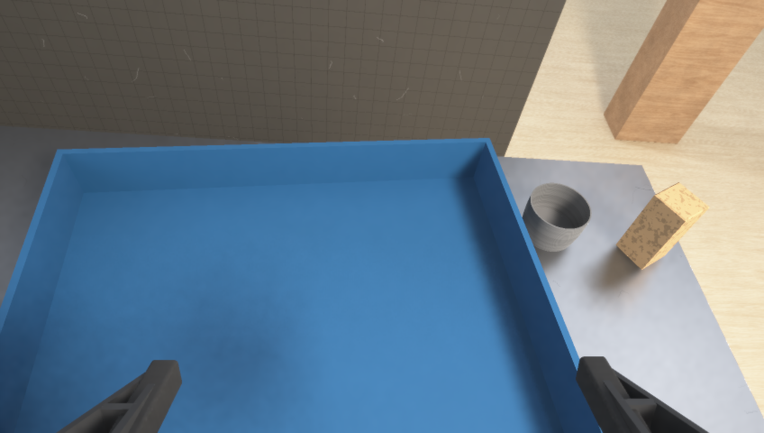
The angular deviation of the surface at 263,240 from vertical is 90 degrees.
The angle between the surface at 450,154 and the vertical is 0 degrees.
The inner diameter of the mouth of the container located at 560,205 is 40 millimeters.
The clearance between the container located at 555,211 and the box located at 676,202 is 29 millimeters.
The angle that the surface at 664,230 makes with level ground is 90 degrees.
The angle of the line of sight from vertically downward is 40 degrees.
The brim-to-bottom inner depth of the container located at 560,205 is 25 millimeters.
